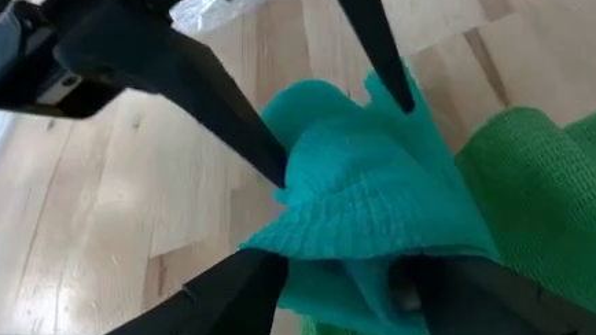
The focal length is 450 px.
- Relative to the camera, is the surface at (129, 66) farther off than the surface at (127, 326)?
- Yep
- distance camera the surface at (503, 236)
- It's 12.7 centimetres away.
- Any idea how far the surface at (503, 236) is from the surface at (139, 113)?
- About 21.5 centimetres apart.
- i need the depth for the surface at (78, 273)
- 21.4 centimetres.
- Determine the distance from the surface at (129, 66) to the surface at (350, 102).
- Roughly 7.2 centimetres.
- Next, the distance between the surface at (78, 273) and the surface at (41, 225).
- Estimated: 5.9 centimetres.
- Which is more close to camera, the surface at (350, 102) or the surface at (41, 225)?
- The surface at (350, 102) is in front.
